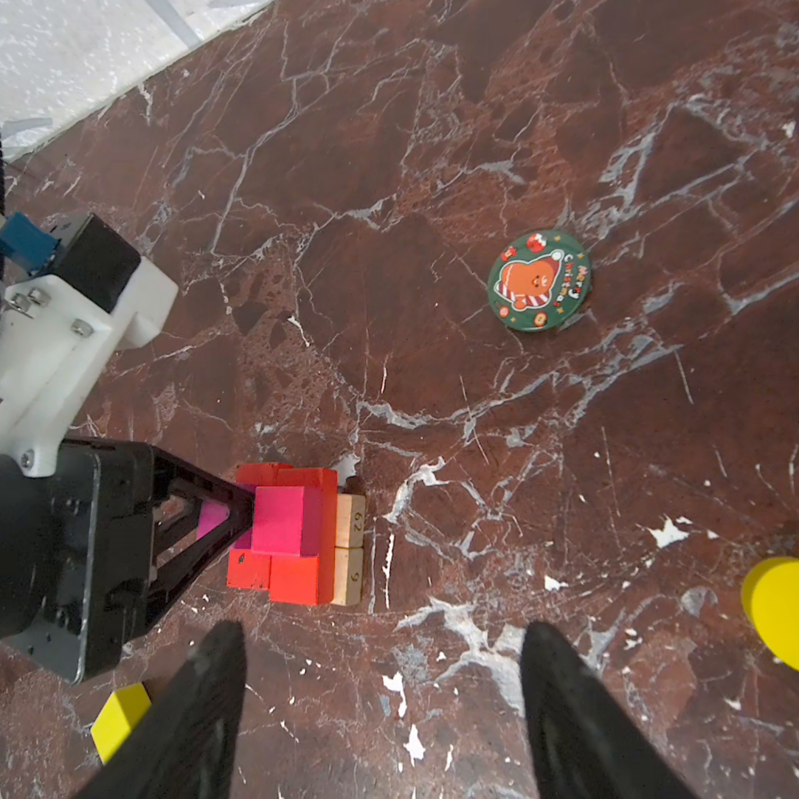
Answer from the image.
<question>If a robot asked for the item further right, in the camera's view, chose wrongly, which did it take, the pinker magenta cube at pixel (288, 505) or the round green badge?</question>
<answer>the pinker magenta cube</answer>
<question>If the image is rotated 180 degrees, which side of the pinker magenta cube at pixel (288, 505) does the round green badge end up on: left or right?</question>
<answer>left</answer>
